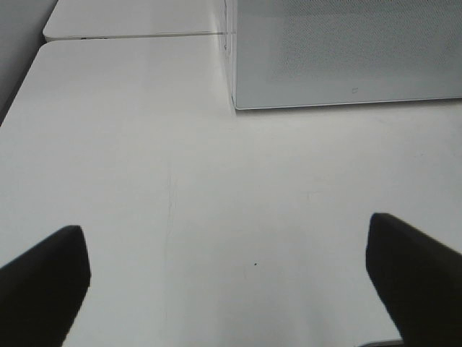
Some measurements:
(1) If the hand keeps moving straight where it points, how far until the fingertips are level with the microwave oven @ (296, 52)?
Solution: Something like 380 millimetres.
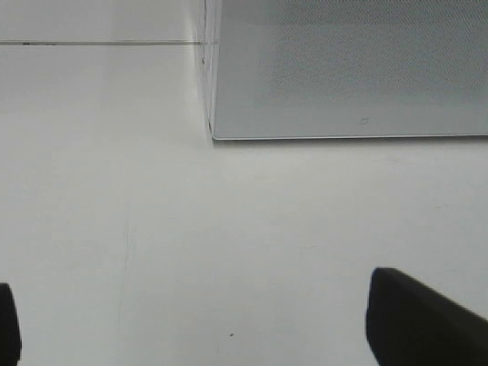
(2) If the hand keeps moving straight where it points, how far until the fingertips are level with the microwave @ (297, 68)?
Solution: Something like 377 millimetres.
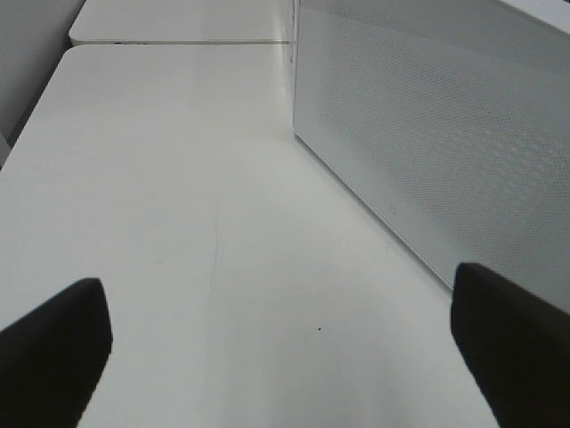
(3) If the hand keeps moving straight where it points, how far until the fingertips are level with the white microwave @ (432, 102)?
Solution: Something like 228 millimetres.
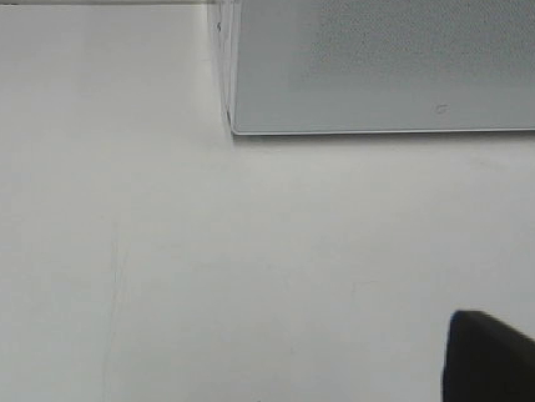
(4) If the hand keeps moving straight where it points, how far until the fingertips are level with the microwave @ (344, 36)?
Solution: Something like 374 millimetres.
